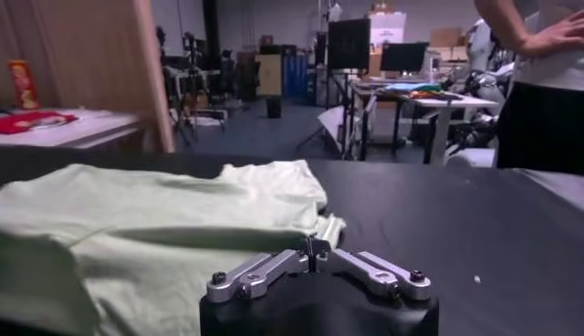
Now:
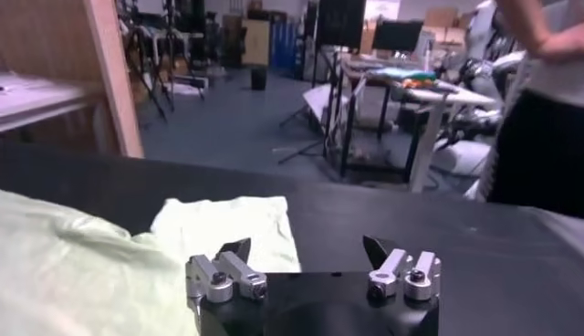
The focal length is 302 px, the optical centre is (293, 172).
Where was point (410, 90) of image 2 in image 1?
[416, 100]
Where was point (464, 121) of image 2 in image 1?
[470, 123]
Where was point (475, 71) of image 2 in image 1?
[479, 81]
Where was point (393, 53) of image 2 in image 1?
[401, 73]
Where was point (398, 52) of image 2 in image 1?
[405, 72]
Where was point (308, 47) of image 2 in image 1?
[320, 74]
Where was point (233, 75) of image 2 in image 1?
[249, 106]
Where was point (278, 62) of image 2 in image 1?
[291, 91]
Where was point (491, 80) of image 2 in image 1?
[496, 89]
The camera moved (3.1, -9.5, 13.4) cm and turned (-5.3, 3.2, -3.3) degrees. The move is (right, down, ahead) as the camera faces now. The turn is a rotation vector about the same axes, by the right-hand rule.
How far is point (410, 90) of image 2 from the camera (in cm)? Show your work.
In image 1: (416, 100)
Lens distortion: small
Corrected for the turn = (416, 100) rotated by (5.3, -3.2, 3.3) degrees = (404, 78)
Parallax in y = 78 - 90 = -12 px
Pixels from centre = 78 - 172 = -94 px
Depth = (focal length * move down - pixels from centre * move ahead) / parallax = (302 * (-9.5) - (-94) * 13.4) / (-12) = (-2869 - (-1259.6)) / (-12) = -1609.4 / (-12) = 134.1 cm
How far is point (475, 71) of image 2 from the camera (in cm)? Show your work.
In image 1: (479, 81)
Lens distortion: small
Corrected for the turn = (479, 81) rotated by (5.3, -3.2, 3.3) degrees = (467, 64)
Parallax in x = 467 - 475 = -8 px, too small to triangulate
Estimated depth ~ 206.7 cm
